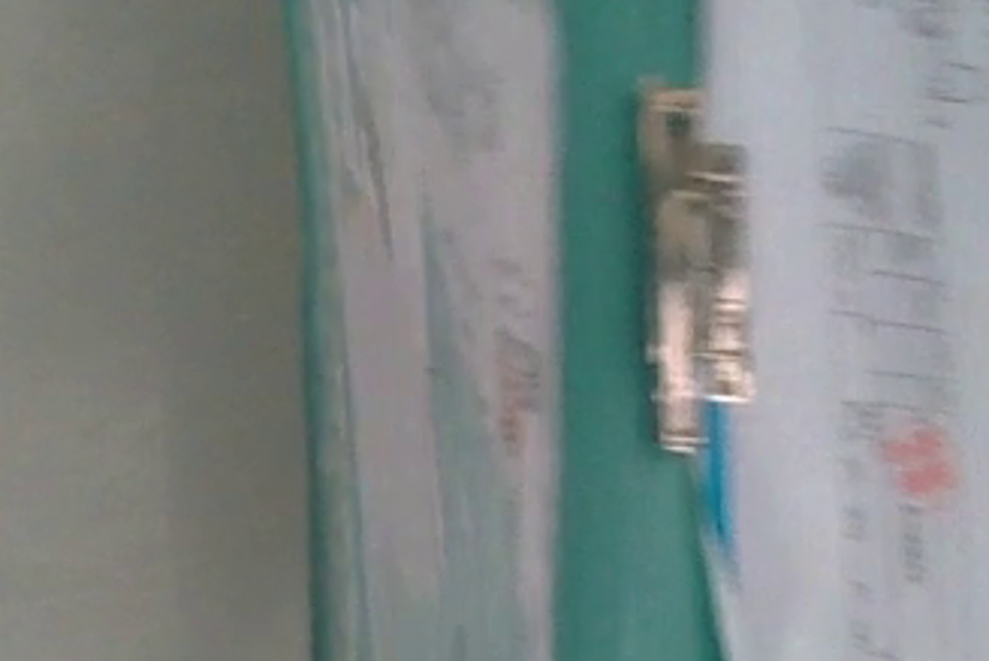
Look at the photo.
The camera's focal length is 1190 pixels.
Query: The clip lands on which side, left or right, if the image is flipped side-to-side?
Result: left
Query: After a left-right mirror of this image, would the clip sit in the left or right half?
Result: left
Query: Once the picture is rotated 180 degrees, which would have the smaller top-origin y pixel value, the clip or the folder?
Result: the folder
